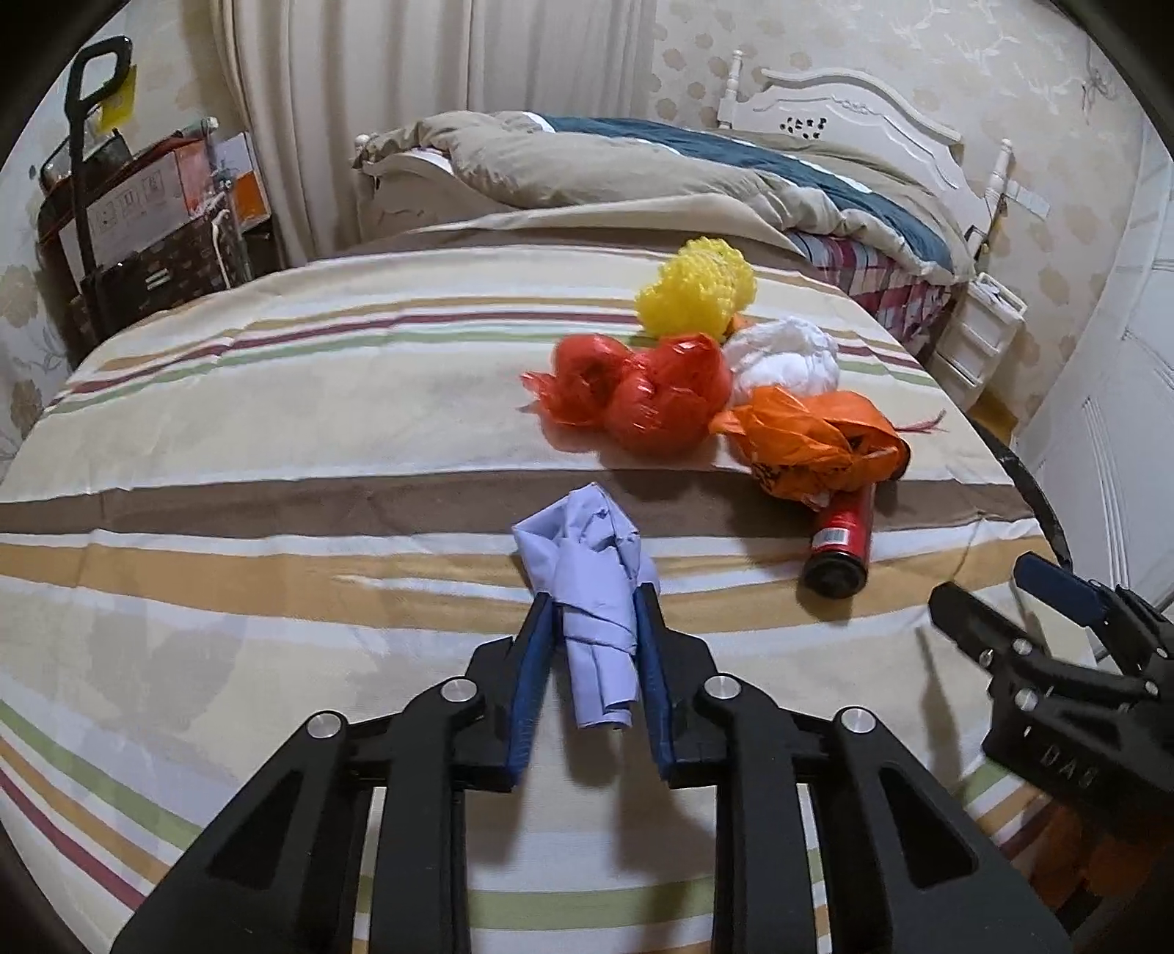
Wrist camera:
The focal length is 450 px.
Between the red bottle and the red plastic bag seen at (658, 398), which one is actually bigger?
red plastic bag
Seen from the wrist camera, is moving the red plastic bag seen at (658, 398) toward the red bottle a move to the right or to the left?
right
